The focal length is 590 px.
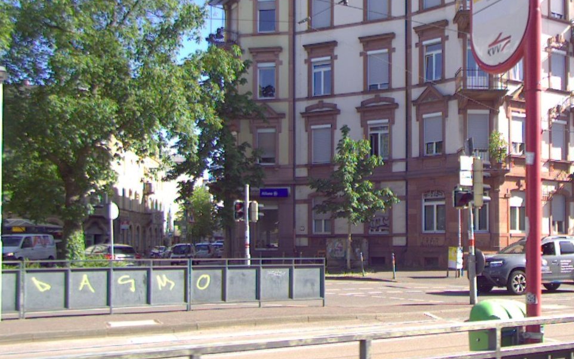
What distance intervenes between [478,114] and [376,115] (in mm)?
5511

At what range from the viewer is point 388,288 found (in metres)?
17.6

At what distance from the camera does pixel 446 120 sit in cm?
2843

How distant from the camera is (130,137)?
1849 centimetres

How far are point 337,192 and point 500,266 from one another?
40.6 feet

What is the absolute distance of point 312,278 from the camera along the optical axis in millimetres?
12580

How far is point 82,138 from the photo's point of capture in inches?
745

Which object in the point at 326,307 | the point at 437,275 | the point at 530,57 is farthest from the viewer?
the point at 437,275

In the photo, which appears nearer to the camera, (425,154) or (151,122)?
(151,122)

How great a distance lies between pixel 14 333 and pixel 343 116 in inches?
970

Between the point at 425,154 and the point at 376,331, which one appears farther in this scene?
the point at 425,154

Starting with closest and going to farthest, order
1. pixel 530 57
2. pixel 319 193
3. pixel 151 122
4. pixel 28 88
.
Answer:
pixel 530 57 < pixel 151 122 < pixel 28 88 < pixel 319 193

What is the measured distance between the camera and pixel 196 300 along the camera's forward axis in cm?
1182

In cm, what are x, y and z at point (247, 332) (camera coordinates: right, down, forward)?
(-60, 232, 930)

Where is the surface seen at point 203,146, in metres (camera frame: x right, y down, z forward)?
(-3.97, -1.51, 29.65)

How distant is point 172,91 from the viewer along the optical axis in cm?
1600

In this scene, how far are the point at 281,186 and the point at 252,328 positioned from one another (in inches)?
911

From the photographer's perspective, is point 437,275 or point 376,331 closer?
point 376,331

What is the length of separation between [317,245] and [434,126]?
349 inches

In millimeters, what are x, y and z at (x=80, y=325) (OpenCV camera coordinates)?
(-3123, 2175, 9395)

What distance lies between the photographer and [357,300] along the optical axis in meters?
13.9

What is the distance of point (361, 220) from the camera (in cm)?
3091

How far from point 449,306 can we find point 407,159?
18474 millimetres
